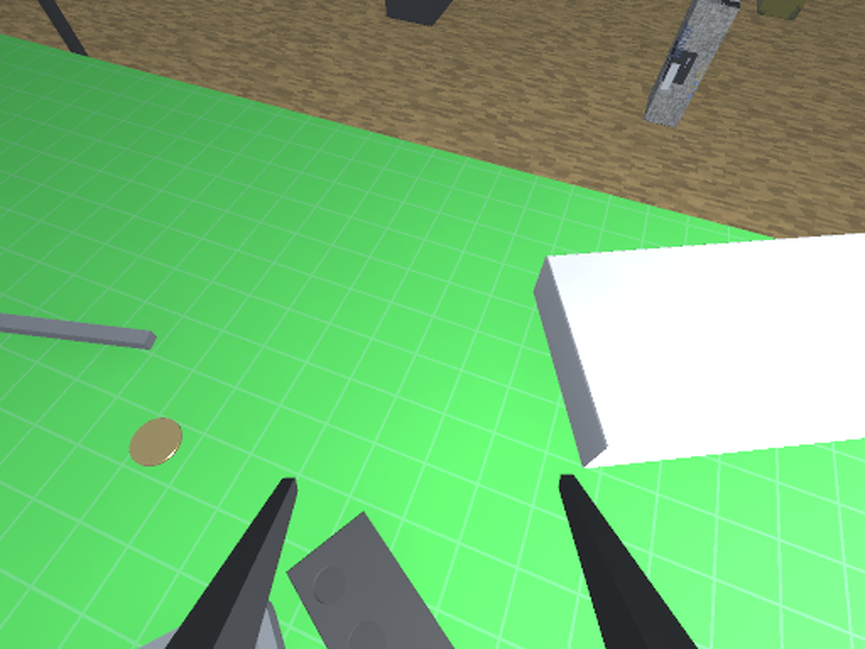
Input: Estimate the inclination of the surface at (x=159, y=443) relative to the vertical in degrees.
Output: 90 degrees.
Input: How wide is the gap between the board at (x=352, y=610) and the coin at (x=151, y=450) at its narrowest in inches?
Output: 3 in.
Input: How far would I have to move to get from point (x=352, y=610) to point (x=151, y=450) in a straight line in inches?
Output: 5 in.
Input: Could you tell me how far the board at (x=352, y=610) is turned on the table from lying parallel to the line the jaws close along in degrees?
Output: 52 degrees.
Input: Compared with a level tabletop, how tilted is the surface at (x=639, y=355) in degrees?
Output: 0 degrees.
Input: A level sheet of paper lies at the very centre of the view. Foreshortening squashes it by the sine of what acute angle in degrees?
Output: 58 degrees.
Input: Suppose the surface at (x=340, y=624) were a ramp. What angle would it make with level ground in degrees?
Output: 1 degree.
